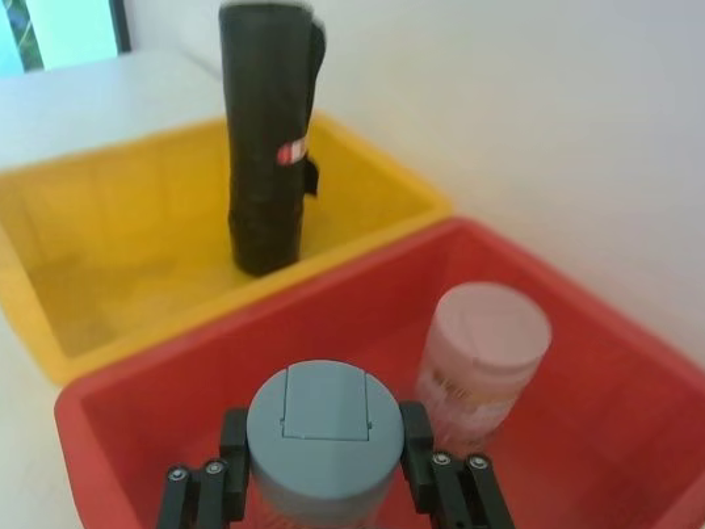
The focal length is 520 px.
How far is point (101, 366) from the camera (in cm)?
20.7
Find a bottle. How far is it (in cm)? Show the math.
Position in the image: (490, 335)
Edge pixels: (427, 342), (520, 392)
Apparent size = √((520 − 427)² + (392 − 342)²) = 106 px
True size ≈ 4.4 cm
Distance from the camera = focal length × true size / apparent size = 520 × 4.4 / 106 = 21.6 cm
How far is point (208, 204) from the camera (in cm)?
37.9
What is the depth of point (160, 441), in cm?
24.4
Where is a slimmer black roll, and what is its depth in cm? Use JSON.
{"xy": [273, 42], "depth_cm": 24.4}
